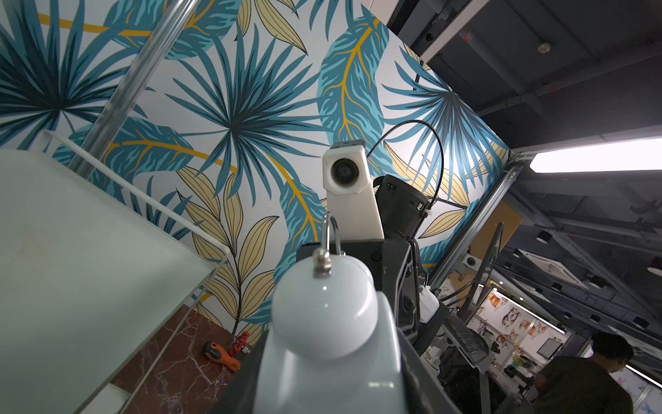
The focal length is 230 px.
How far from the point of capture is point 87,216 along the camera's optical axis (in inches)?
7.84

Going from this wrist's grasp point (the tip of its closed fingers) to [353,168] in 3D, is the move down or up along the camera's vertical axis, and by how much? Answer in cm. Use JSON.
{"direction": "up", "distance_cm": 7.7}

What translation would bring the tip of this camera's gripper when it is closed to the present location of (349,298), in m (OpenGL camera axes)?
(0.006, 0.023, 0.022)

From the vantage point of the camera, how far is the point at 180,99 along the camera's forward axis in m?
0.638

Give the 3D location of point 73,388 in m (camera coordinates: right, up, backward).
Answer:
(-0.120, -0.080, -0.108)

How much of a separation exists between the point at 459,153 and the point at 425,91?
8.21 inches

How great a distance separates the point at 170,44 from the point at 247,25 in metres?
0.207

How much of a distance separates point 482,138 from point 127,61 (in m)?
1.013

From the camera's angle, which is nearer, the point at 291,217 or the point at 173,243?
the point at 173,243

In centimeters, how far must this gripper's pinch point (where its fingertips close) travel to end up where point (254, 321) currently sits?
73.9

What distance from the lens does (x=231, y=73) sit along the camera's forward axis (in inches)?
25.26

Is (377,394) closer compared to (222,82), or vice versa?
(377,394)

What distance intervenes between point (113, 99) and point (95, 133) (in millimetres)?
95

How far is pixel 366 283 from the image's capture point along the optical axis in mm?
80

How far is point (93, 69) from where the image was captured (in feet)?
1.711

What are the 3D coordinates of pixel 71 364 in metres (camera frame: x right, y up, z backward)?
(-0.128, -0.073, -0.114)

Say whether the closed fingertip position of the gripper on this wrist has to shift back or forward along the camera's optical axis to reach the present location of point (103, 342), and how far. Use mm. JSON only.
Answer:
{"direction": "forward", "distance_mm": 36}

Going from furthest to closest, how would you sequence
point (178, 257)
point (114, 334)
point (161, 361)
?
point (161, 361)
point (178, 257)
point (114, 334)

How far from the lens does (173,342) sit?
1.766ft

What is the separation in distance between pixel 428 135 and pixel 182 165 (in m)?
0.731

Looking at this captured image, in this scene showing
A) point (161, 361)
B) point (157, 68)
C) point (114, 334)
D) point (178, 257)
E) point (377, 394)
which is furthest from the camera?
point (157, 68)

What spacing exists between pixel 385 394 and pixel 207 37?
0.815 meters

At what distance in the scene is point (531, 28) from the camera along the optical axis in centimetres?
232.3

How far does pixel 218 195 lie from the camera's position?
2.212 feet

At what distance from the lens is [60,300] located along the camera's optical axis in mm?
134

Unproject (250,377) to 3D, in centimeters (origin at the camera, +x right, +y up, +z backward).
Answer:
(-2.3, -4.6, -6.6)
